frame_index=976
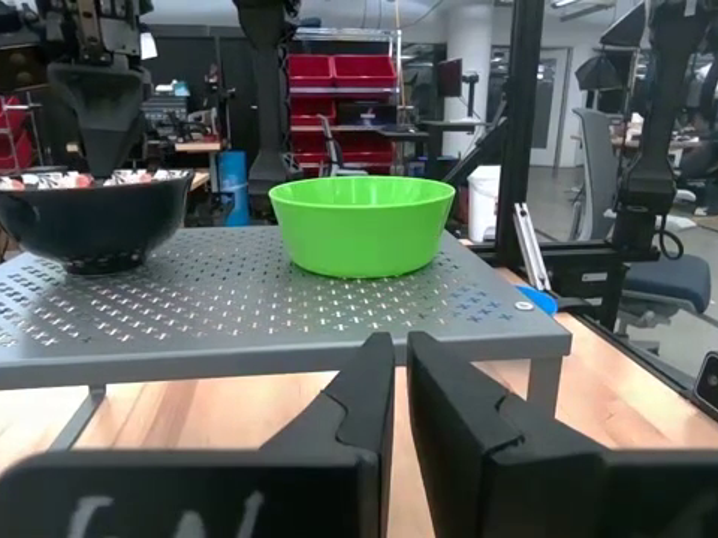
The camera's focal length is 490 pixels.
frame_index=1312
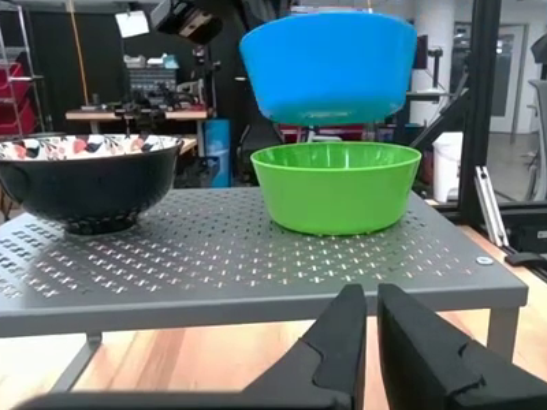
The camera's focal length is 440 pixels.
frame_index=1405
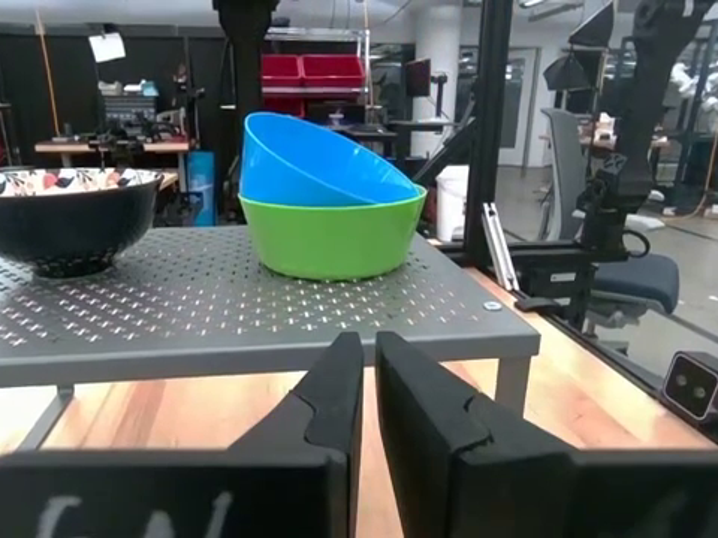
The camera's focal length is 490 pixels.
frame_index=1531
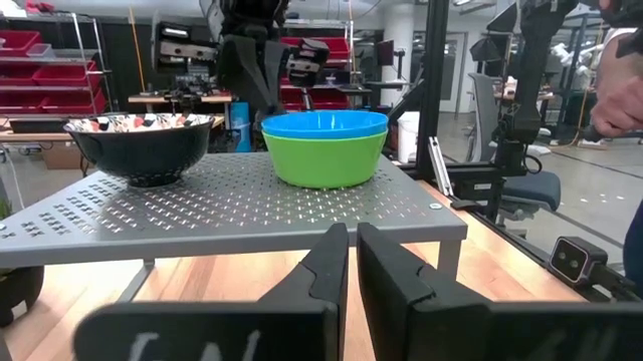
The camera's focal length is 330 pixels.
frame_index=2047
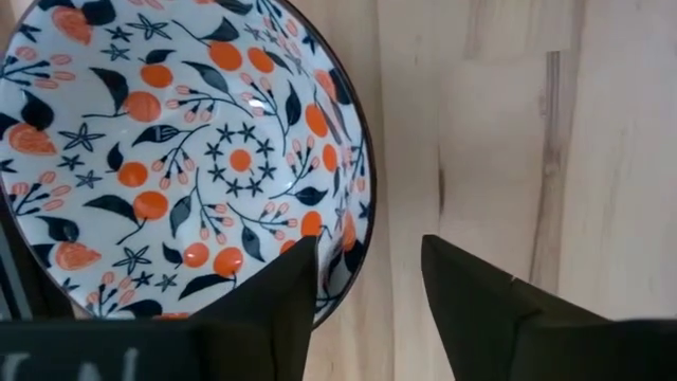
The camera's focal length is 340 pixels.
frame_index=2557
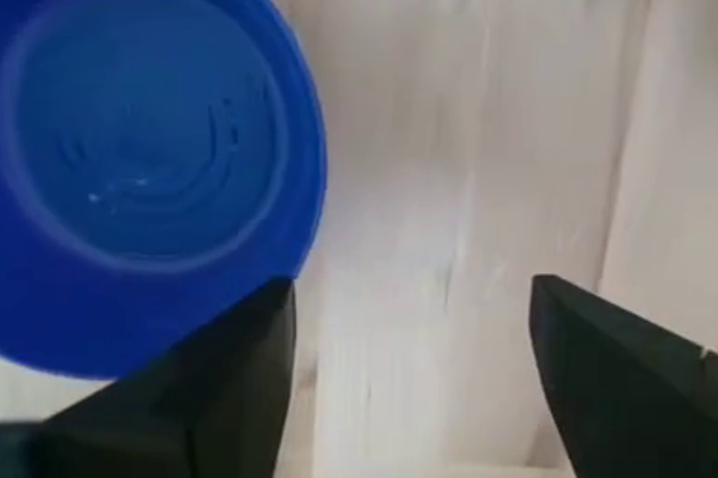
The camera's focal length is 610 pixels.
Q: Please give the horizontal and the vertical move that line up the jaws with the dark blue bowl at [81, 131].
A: left 3.8 inches, up 0.5 inches
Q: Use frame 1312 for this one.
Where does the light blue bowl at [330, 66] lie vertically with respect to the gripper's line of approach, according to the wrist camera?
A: up 2.3 inches
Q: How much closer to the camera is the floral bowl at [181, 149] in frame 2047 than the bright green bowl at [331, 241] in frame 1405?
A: 5.1 inches
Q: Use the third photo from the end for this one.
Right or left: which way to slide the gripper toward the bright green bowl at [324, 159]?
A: left
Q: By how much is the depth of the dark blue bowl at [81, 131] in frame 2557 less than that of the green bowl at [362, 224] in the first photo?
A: 3.1 inches
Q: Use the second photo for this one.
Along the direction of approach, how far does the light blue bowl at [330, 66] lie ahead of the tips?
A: 6.5 inches
